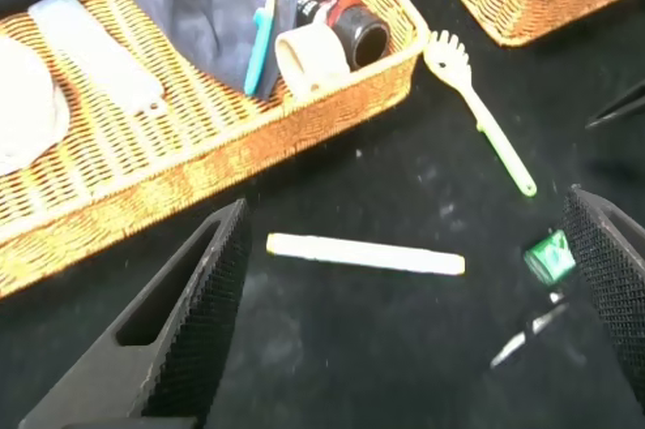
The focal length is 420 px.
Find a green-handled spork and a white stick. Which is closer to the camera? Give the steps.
Green-handled spork: pixel (447, 56), depth: about 40.4 cm
White stick: pixel (324, 249), depth: about 32.2 cm
Depths: 32.2 < 40.4
Closer to the camera: white stick
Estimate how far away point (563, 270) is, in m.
0.335
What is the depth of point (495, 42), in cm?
43.0
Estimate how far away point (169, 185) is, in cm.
29.2
